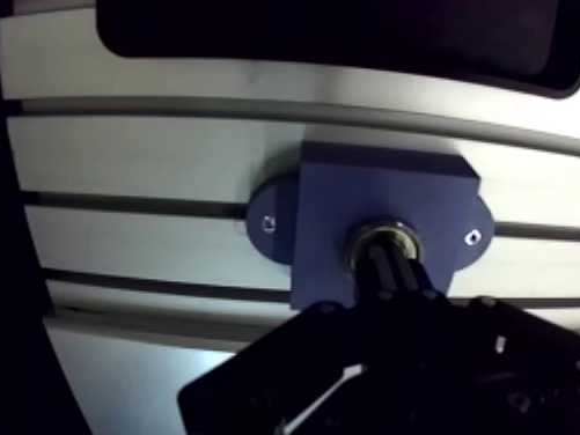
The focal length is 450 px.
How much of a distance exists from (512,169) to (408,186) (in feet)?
0.206

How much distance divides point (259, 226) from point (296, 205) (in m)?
0.020

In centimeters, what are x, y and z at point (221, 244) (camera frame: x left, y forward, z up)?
(3.4, 22.0, -1.4)

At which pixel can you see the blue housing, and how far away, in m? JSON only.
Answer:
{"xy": [329, 214], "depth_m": 0.182}

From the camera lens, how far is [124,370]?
0.253 metres

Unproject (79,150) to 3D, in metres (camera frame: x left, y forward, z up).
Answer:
(0.102, 0.196, 0.032)

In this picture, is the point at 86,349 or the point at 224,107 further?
the point at 86,349

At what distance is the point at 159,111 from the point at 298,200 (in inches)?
2.96

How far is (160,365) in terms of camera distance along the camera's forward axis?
248 millimetres

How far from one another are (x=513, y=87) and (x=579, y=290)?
0.153 meters

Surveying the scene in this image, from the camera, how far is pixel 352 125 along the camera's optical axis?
0.189m

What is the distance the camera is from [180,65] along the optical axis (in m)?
0.176

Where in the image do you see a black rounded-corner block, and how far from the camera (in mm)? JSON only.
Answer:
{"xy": [340, 36], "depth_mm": 154}

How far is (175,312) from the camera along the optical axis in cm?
24.5

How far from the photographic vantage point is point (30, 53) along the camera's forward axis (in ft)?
0.560

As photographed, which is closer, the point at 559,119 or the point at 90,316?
the point at 559,119

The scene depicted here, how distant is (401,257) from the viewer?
0.164 meters

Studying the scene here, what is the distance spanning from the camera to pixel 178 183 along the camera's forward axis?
20.3cm

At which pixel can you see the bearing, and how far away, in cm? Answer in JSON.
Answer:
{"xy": [401, 234], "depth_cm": 17.8}
